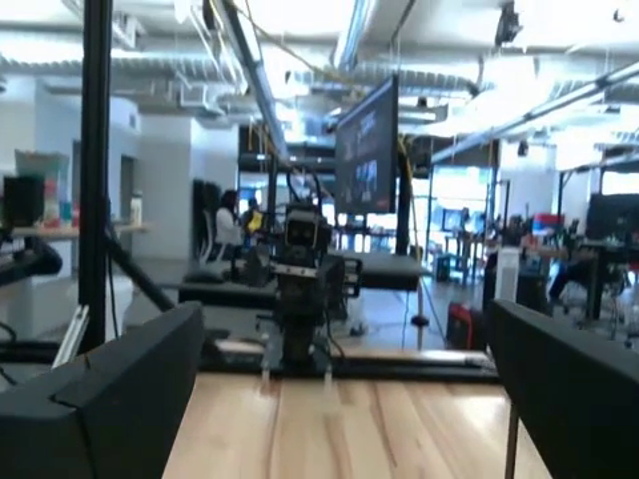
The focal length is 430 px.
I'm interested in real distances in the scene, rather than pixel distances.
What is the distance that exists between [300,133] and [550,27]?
262.4cm

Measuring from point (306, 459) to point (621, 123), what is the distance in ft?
19.560

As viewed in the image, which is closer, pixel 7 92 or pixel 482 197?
pixel 7 92

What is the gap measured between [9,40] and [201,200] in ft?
7.802

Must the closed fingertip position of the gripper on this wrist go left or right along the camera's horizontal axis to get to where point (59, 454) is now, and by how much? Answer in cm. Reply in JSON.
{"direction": "left", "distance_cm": 4.1}

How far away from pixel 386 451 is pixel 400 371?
247mm

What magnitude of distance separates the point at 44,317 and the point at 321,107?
3471 mm

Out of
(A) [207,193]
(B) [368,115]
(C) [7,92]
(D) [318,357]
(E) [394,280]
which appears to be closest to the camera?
(D) [318,357]

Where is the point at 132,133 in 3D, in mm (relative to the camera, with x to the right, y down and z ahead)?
(-2268, -1281, 5156)

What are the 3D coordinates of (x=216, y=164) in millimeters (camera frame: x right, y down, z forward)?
(-1270, -922, 5268)

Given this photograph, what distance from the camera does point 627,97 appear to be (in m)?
4.083

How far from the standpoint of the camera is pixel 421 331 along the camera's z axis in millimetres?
1486

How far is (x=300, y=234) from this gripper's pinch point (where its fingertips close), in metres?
0.506

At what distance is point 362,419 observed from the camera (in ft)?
2.000

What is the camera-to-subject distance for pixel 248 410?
61.6 centimetres

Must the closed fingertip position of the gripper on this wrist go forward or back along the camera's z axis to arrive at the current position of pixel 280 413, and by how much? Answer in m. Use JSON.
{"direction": "forward", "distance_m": 0.503}

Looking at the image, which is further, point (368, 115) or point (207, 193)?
point (207, 193)

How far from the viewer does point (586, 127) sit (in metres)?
5.125

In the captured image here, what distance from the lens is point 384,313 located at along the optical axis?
395.0cm

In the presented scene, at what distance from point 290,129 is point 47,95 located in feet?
8.366

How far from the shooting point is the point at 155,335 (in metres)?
0.082

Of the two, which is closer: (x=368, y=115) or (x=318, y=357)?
(x=318, y=357)

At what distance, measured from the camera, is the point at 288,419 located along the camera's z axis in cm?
59.6

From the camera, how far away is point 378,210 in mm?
1223

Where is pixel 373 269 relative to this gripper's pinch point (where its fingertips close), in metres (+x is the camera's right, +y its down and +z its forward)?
(0.141, 0.065, 1.099)

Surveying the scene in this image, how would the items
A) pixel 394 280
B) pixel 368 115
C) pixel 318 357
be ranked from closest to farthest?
pixel 318 357, pixel 394 280, pixel 368 115

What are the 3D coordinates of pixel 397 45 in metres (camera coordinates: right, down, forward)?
(0.711, -1.778, 3.966)
